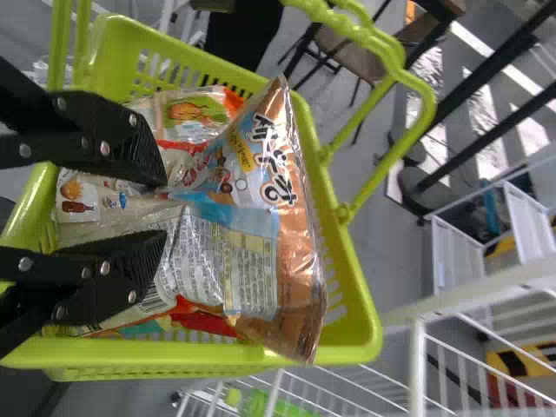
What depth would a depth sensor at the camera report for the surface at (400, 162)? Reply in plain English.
The surface at (400, 162) is at a depth of 217 cm.
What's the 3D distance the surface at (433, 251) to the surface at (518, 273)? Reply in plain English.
The surface at (433, 251) and the surface at (518, 273) are 163 cm apart.
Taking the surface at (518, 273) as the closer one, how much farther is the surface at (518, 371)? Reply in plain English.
Behind the surface at (518, 273), at a greater camera distance, sits the surface at (518, 371), by 127 cm.
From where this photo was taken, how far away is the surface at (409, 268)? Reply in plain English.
The surface at (409, 268) lies at roughly 172 cm from the camera.
